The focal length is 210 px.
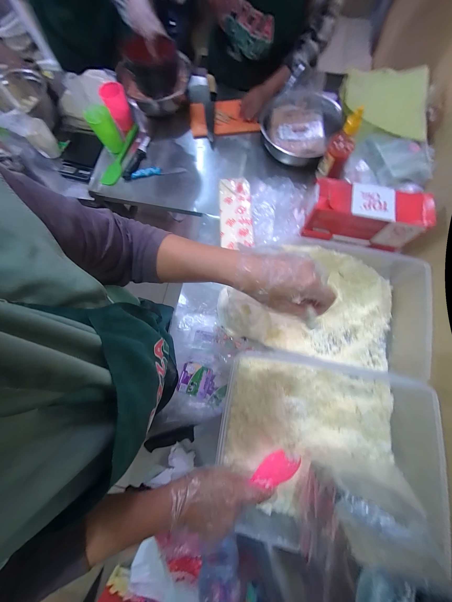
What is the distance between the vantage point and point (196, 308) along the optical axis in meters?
0.601

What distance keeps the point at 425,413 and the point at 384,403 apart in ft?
0.258

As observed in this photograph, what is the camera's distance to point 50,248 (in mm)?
192

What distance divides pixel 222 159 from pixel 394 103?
58.7 centimetres

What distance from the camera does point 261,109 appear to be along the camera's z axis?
71.8 cm

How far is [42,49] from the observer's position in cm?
139.3

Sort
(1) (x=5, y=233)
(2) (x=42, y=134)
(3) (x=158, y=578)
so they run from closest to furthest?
1. (1) (x=5, y=233)
2. (3) (x=158, y=578)
3. (2) (x=42, y=134)

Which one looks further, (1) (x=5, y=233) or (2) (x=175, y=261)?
(2) (x=175, y=261)

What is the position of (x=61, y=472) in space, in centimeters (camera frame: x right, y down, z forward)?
(-13.2, 13.7, 16.6)

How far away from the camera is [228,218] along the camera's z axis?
1.907ft

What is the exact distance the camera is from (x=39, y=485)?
0.149 metres

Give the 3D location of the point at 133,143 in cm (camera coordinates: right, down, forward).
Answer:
(-32.6, -55.7, 73.4)

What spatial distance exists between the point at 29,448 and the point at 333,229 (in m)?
0.651

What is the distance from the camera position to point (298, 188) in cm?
69.0

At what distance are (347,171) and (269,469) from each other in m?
0.776

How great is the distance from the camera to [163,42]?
55.8cm

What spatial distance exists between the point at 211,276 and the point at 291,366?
0.272 m

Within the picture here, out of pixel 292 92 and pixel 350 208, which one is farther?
pixel 292 92

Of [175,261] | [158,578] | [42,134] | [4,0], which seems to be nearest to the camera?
[175,261]

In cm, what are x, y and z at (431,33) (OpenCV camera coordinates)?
(107.9, -140.8, 109.4)

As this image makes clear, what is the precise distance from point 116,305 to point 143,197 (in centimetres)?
55.4

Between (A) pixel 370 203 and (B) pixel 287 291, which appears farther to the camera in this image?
(A) pixel 370 203

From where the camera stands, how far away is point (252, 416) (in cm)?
44.2
